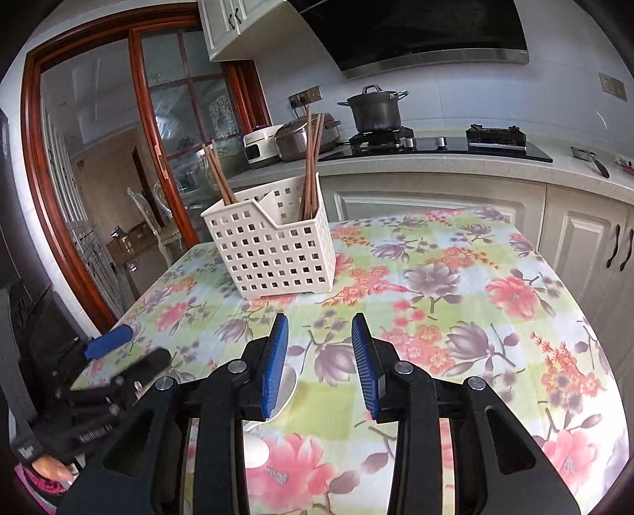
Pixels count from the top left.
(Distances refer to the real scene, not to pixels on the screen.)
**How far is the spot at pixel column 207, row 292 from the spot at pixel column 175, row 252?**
3.04 meters.

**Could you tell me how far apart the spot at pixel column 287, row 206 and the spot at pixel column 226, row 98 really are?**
1.62 meters.

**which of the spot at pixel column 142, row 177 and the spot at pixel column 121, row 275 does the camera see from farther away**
The spot at pixel column 142, row 177.

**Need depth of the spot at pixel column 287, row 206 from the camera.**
0.35 meters.

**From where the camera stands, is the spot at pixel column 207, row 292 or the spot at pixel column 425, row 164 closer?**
The spot at pixel column 207, row 292.

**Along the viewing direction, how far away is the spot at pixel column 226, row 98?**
1.37 meters.

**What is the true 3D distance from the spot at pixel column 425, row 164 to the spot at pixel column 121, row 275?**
4.58 meters.

